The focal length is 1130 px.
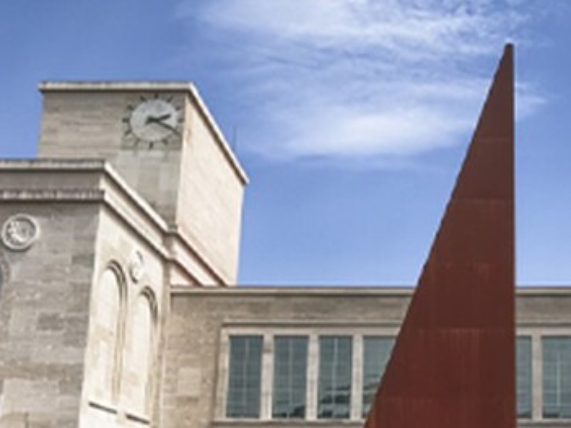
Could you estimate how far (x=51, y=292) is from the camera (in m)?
47.8

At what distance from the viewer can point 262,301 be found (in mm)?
58544

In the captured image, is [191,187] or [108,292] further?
[191,187]

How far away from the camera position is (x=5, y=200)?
49.1m

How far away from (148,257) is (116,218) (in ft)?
18.1

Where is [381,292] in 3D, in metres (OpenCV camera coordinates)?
(4.89, 3.98, 57.54)

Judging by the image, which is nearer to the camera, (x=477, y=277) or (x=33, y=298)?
(x=477, y=277)

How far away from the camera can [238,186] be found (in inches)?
3144

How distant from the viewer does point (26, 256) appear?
48.5 m

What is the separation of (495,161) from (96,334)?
100 ft

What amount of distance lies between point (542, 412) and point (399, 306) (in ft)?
29.1

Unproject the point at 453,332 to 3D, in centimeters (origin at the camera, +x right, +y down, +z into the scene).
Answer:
(299, 213, 2013)

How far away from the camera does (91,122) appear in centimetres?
6545

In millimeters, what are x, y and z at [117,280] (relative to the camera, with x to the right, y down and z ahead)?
(-7367, 2941, 51999)

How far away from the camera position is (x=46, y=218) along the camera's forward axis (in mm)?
48820

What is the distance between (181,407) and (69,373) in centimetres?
1204

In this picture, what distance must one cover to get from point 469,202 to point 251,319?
38443mm

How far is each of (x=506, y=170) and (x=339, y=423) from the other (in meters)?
37.4

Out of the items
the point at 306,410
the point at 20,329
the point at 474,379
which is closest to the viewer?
the point at 474,379

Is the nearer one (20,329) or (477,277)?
(477,277)

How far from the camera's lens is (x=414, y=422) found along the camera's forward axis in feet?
65.2

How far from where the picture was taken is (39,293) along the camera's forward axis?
47.9 m

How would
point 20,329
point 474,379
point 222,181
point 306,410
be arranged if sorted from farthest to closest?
point 222,181, point 306,410, point 20,329, point 474,379
